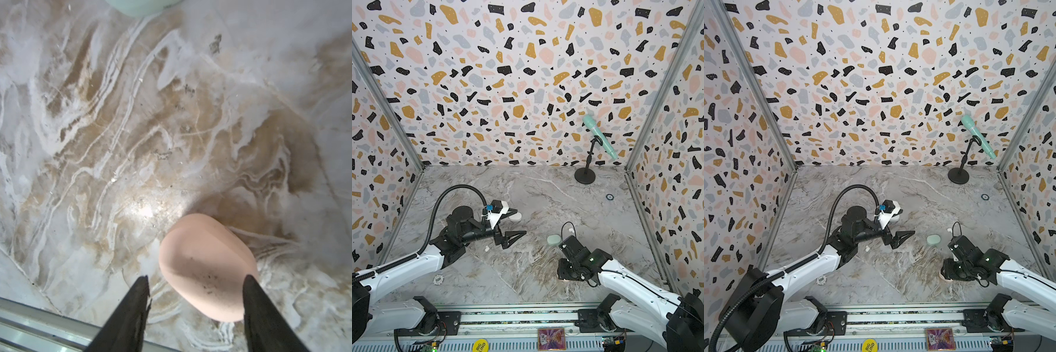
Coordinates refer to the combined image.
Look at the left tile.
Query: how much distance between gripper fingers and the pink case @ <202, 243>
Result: Roughly 0.019 m.
